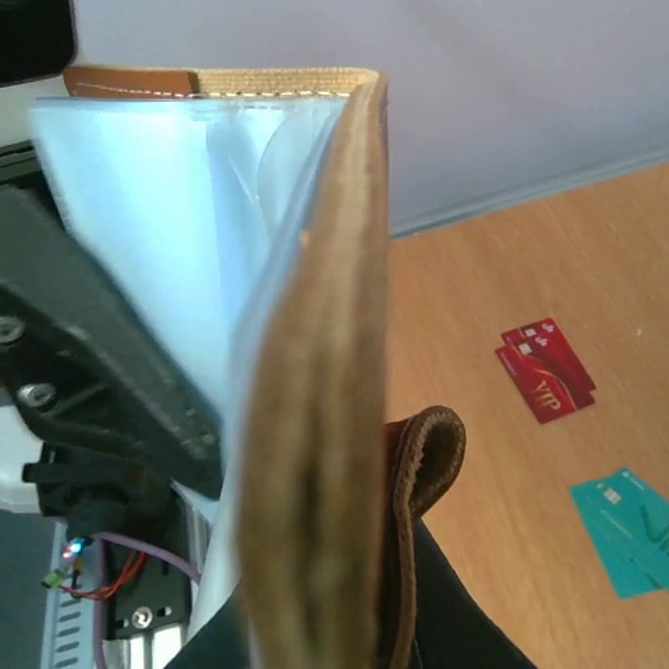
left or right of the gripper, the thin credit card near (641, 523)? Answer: Pretty sure it's right.
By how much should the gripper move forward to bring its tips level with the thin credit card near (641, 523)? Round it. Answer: Roughly 24 cm ahead of the tips.
